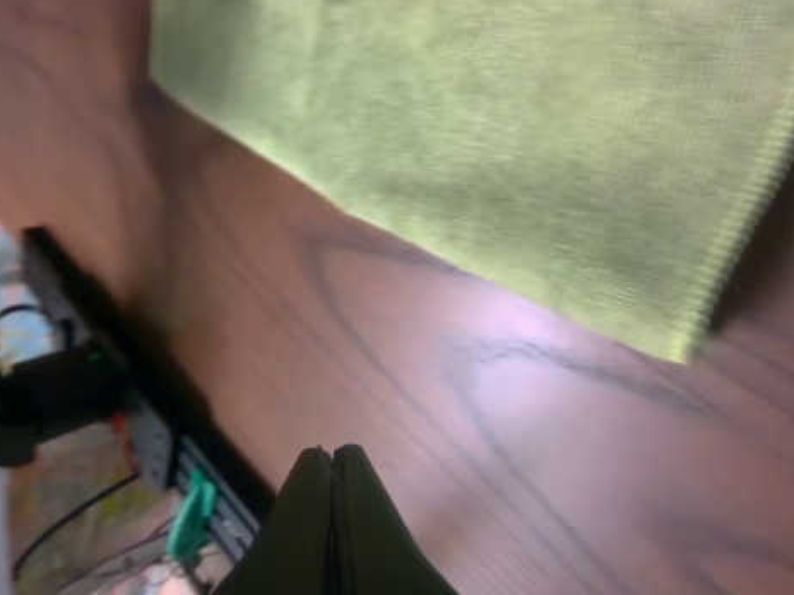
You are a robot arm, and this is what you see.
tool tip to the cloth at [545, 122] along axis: 12.3 centimetres
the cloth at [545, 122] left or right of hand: right
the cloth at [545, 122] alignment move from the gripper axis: right by 7.4 centimetres, up by 4.3 centimetres
